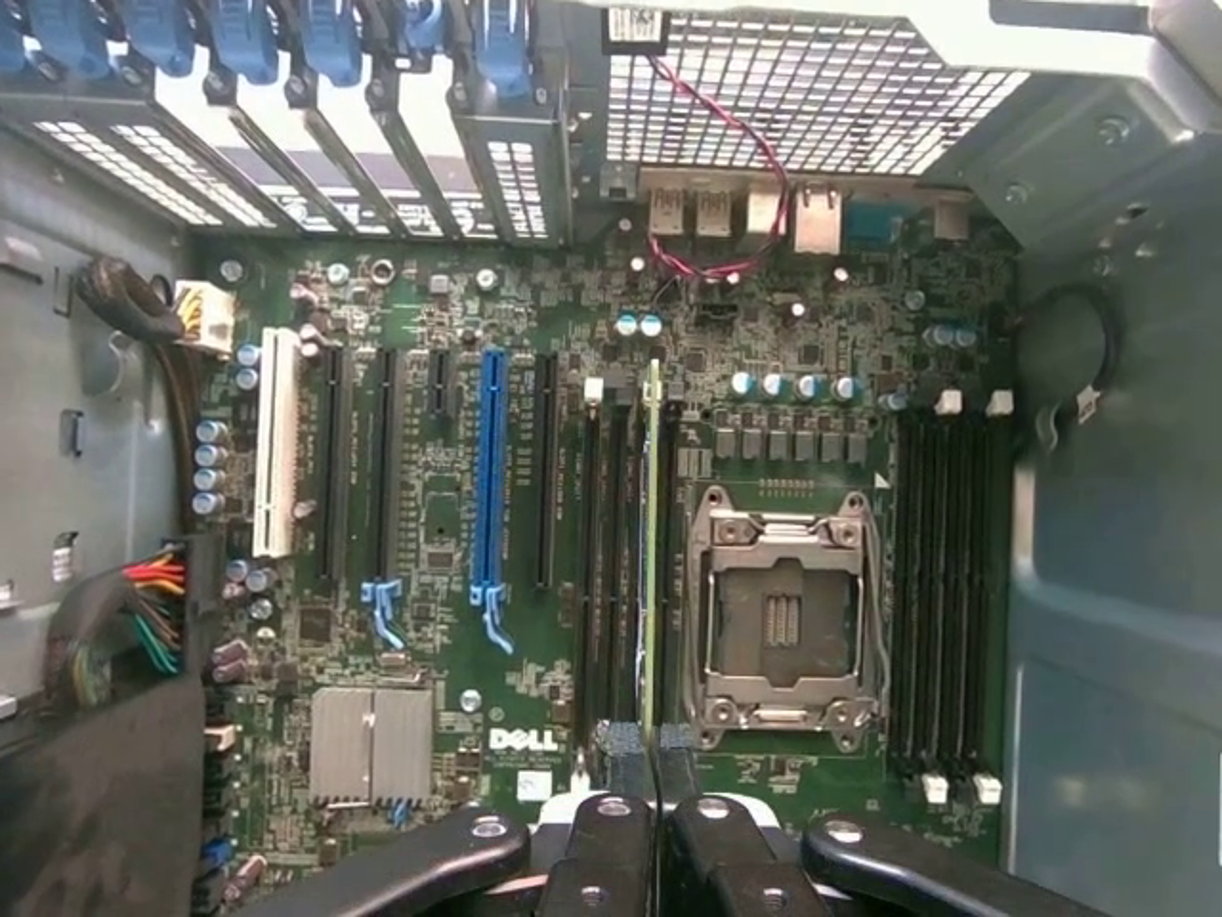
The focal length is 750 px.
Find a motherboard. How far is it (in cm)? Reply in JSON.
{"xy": [545, 497], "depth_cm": 28.9}
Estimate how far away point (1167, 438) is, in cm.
22.3
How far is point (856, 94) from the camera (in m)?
0.209
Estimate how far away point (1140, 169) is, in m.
0.192
